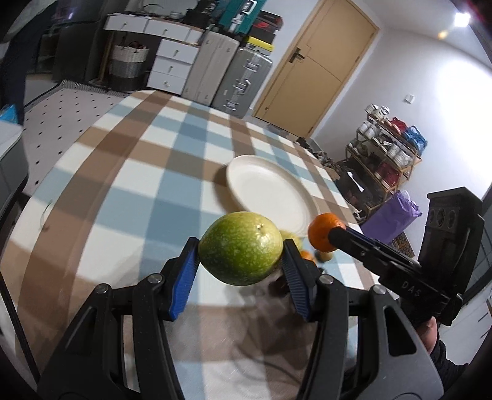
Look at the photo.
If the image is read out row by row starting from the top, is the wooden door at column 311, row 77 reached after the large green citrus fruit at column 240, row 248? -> no
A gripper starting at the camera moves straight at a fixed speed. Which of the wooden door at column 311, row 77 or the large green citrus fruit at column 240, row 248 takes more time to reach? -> the wooden door
